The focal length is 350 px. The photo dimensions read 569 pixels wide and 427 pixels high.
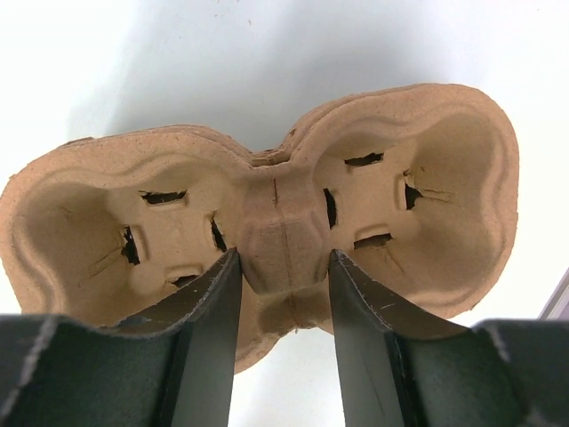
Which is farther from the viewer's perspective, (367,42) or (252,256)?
(367,42)

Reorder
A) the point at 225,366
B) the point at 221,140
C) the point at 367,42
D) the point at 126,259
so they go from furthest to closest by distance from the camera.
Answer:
the point at 367,42 → the point at 126,259 → the point at 221,140 → the point at 225,366

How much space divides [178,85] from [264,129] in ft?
0.169

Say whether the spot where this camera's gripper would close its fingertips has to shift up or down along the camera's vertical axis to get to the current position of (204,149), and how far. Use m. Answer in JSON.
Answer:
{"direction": "up", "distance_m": 0.040}

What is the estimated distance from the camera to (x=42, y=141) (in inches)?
7.10

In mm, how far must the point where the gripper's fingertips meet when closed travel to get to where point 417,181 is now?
77

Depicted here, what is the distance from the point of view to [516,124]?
8.94 inches

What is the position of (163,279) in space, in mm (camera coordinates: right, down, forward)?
(-61, 31, 169)

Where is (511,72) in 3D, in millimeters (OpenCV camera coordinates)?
(141, -91, 217)

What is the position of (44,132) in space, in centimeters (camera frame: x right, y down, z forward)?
(-12.8, -4.4, 17.9)

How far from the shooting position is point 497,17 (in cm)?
20.7

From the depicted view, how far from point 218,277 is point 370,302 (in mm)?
47

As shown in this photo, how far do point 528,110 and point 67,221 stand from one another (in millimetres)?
272

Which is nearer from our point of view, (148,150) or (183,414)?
(183,414)

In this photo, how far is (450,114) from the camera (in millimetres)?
134

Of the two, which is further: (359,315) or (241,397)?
(241,397)

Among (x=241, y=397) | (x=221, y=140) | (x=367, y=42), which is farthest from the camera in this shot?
(x=241, y=397)

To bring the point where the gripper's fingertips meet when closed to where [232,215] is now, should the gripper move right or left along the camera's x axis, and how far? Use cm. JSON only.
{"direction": "left", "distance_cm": 2.2}

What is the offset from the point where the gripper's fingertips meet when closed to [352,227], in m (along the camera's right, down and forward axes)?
(0.033, -0.011, 0.026)

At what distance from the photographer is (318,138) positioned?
0.123m

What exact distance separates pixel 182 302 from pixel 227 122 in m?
0.130

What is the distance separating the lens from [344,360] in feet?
0.329

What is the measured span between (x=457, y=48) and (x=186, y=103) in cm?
16.4

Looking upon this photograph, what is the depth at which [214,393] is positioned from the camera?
0.086m

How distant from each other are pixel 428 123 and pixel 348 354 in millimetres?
90

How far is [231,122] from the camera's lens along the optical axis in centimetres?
19.5

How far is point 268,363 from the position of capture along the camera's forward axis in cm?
23.7
